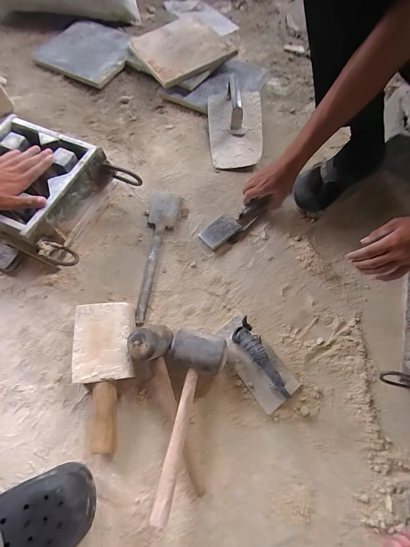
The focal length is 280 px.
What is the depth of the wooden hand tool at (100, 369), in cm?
51.0
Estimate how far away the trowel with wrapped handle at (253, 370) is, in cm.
52.5
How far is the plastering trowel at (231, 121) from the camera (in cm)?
73.5
